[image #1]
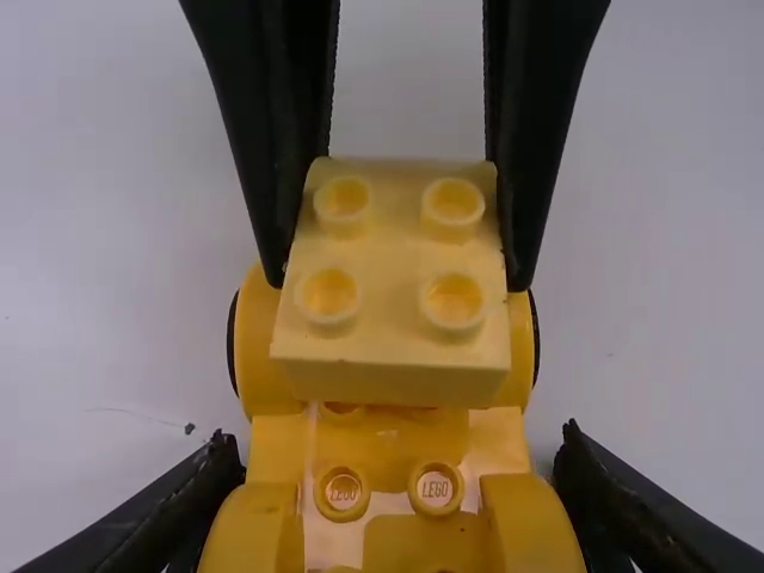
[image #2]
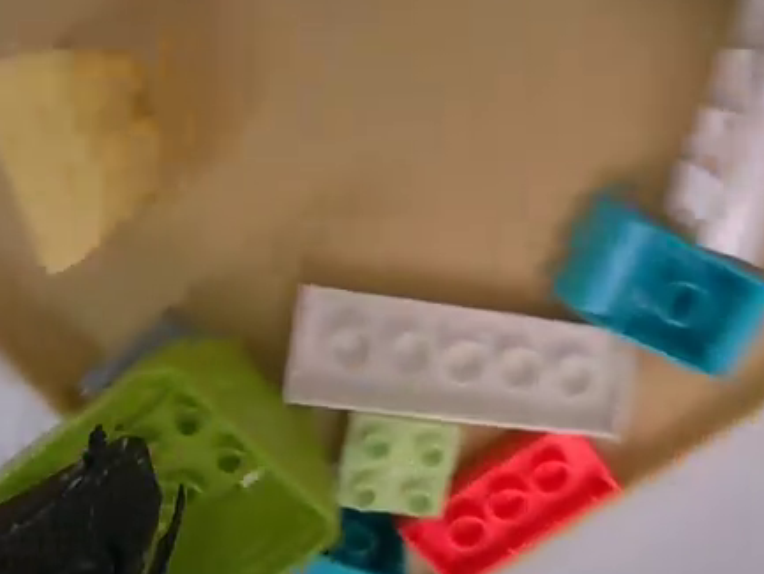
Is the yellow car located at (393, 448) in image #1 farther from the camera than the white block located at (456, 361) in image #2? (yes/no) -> No.
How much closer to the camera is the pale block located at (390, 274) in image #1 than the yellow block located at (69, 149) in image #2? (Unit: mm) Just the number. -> 75
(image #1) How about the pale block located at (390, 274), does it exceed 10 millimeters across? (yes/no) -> Yes.
